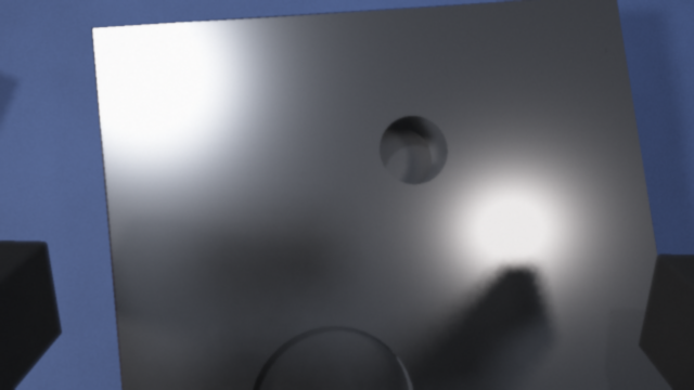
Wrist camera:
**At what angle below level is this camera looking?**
81°.

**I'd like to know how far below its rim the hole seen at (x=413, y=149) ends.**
1.4 cm.

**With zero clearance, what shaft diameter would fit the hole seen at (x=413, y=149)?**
1.6 cm.

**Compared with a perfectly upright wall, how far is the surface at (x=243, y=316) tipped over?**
90°.

